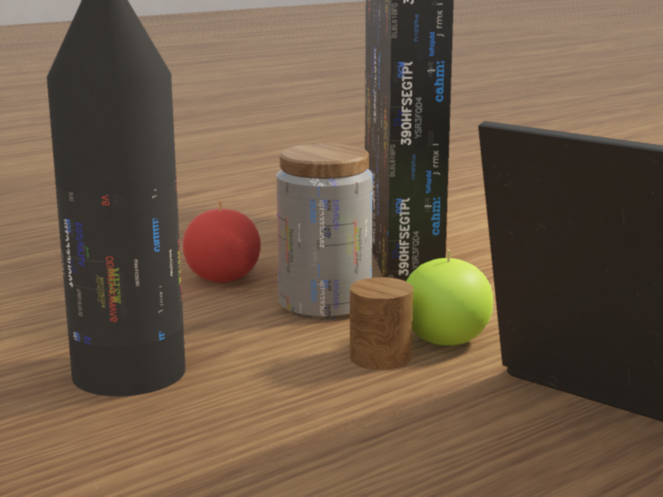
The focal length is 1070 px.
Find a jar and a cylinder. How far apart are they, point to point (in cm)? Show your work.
Jar: pixel (322, 228), depth ~ 91.0 cm
Cylinder: pixel (380, 323), depth ~ 82.6 cm
Difference across the image ~ 8.8 cm
Depth difference = 91.0 - 82.6 = 8.4 cm
Distance = sqrt(difference across the image**2 + depth difference**2) = sqrt(8.8**2 + 8.4**2) = 12.2 cm
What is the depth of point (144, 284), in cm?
77.4
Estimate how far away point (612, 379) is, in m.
0.762
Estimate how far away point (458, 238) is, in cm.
117.6
